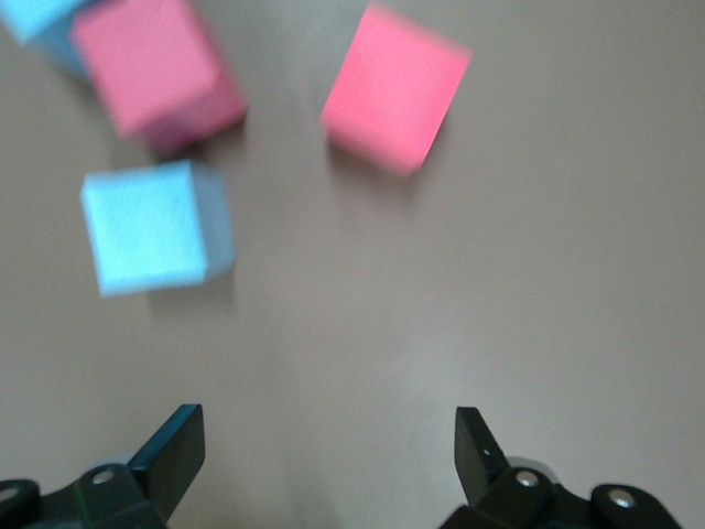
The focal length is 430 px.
Query: The red block at pixel 394,86 stays where it is. Does the blue block at pixel 149,227 need to be moved left or right to reach it?
Result: Right.
Query: Would the fingers be to the left of the crimson block at pixel 154,68 in this picture?
Result: No.
Query: In the photo, which way is toward the crimson block at pixel 154,68 for the gripper, vertically speaking?
Result: Up.
Query: The direction from the crimson block at pixel 154,68 to the blue block at pixel 149,227 in the image: down or up?
Result: Down.
